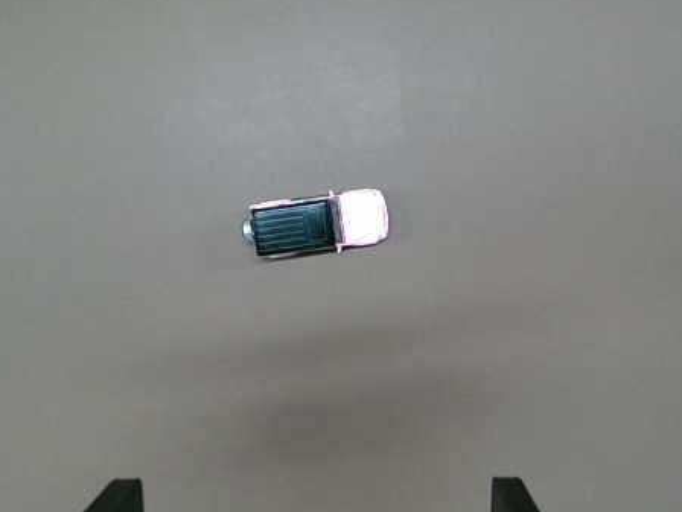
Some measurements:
Question: What's the distance to the spot at pixel <338, 396> from the camera position?
Options: 0.314 m | 1.100 m | 0.587 m
Answer: 0.587 m

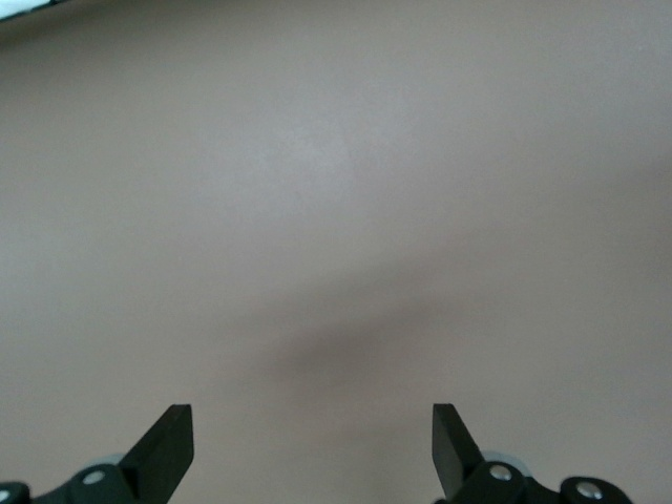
Question: What's the distance to the spot at pixel <453, 483> from the camera position?
Options: 0.239 m | 0.034 m | 0.125 m | 0.065 m
Answer: 0.125 m

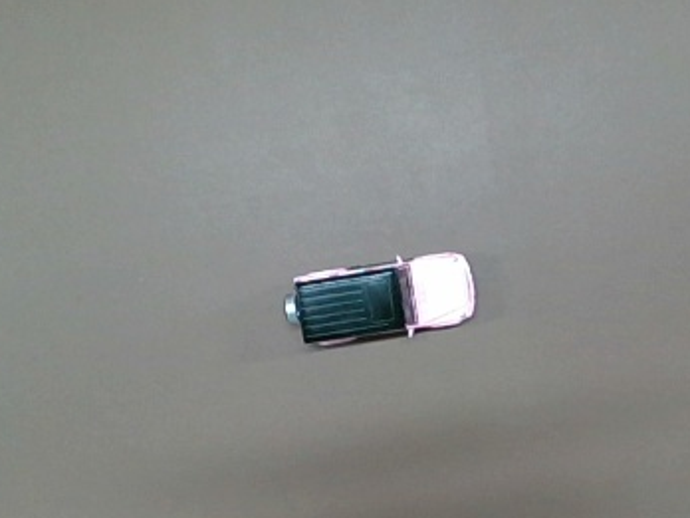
Question: What's the distance to the spot at pixel <262, 270> from the camera position?
Options: 0.301 m | 0.577 m
Answer: 0.577 m

